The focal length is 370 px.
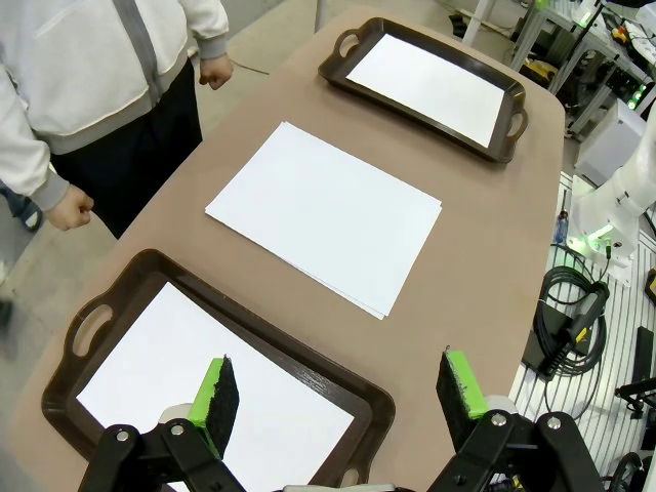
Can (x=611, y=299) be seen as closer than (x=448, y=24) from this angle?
Yes

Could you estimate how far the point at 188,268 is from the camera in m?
0.481

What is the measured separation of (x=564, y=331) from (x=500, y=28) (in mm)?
2788

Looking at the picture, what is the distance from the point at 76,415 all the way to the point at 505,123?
89.2 cm

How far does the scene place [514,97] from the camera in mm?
702

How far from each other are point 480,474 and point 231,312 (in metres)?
0.407

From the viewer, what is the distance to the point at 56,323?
48.22 inches

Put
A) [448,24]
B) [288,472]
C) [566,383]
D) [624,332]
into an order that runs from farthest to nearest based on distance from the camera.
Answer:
1. [448,24]
2. [624,332]
3. [566,383]
4. [288,472]

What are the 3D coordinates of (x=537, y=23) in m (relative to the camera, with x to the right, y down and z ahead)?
(1.143, -1.213, 1.497)

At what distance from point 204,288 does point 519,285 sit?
0.463 meters

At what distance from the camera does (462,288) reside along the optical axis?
511mm

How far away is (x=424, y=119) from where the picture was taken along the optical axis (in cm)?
60.4

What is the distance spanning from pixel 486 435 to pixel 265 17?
2.701 metres

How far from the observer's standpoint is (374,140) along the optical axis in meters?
0.607

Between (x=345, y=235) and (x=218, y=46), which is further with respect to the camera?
(x=218, y=46)

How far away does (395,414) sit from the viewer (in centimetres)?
40.3

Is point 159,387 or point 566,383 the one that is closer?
point 159,387

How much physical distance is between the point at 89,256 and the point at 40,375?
1.156 metres

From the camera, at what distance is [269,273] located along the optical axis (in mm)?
491

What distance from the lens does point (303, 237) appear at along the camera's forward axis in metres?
0.518

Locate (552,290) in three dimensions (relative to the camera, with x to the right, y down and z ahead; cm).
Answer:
(48.5, 9.2, 68.5)

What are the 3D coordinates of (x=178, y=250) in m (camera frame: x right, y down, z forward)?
(-0.206, 0.004, 0.489)

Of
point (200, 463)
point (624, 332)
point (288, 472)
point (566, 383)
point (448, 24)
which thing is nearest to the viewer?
point (200, 463)
